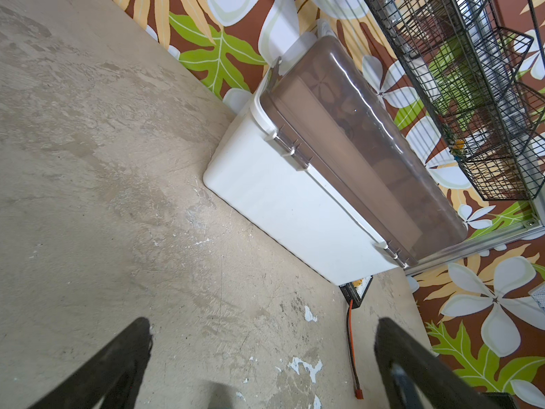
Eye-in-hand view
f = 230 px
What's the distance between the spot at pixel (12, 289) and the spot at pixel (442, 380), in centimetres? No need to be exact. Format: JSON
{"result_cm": 24}
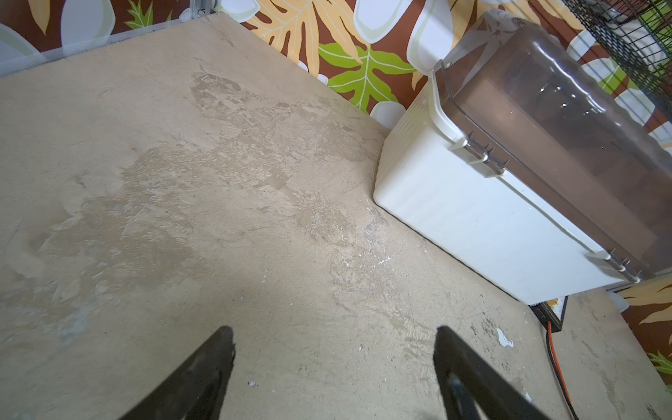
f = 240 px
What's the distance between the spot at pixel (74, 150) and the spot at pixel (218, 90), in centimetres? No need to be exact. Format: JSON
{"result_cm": 16}
